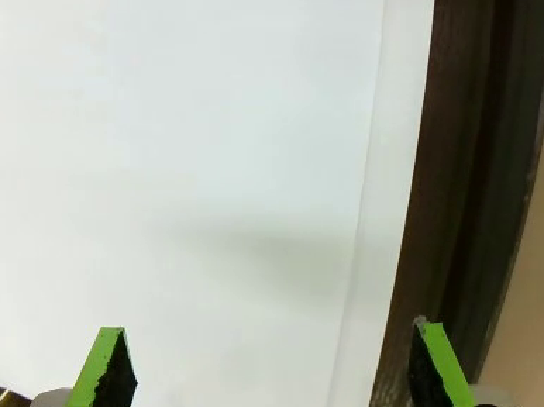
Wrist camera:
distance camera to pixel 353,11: 7.1 inches.
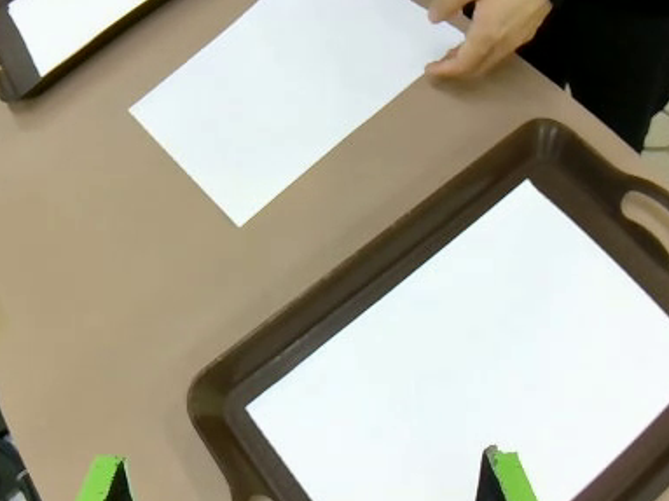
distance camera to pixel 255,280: 21.0 inches.
